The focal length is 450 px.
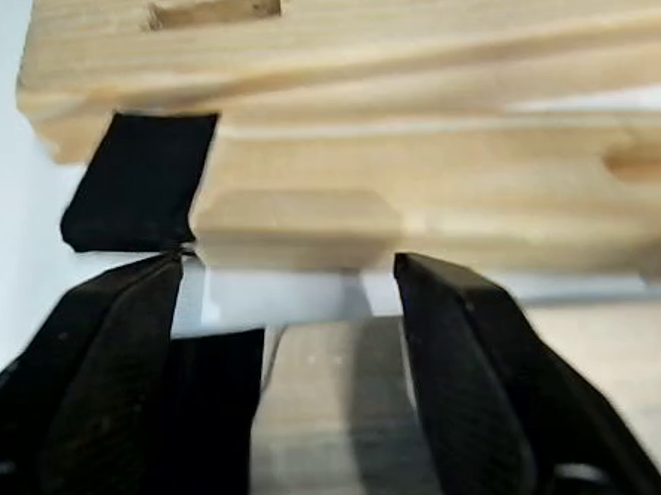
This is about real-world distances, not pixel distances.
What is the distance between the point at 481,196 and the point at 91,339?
3.19 inches

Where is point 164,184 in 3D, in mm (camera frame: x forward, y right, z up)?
(103, -39, 15)

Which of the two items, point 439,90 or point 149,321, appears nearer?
point 149,321

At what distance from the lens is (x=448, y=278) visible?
0.274 ft

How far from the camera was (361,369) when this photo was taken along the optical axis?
0.097m

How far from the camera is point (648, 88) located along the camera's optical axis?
0.136 meters

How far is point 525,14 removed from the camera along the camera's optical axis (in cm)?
11.8

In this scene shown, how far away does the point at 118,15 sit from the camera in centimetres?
12.0

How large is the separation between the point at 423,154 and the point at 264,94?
0.143 feet

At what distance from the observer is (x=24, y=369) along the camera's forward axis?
0.193 ft

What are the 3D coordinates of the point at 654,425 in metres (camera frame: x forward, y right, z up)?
(0.091, 0.061, -0.034)

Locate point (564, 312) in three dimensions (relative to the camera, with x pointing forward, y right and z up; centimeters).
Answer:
(10.2, 5.1, -1.4)

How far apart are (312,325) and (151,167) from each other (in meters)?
0.053

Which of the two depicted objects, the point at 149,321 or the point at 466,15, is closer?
the point at 149,321

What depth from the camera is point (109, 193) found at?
4.05 inches

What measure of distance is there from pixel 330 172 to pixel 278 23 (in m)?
0.046

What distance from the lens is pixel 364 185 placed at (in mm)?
103

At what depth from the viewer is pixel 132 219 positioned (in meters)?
0.100

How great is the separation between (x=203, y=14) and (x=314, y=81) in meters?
0.041

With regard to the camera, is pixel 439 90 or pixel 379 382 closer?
pixel 379 382

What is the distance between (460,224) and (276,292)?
0.047 metres
